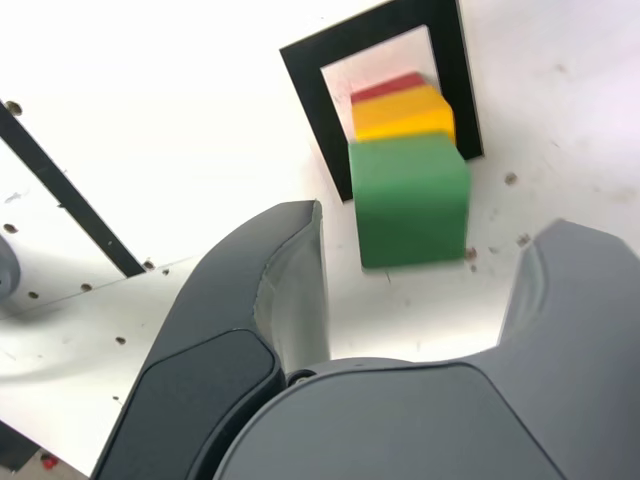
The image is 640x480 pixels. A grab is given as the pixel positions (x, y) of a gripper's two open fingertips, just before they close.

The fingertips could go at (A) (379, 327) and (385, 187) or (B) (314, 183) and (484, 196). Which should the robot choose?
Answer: B

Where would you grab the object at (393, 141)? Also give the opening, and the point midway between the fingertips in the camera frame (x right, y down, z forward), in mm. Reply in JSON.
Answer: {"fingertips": [[325, 193], [479, 175]], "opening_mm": 61, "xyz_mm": [34, -22, 157]}

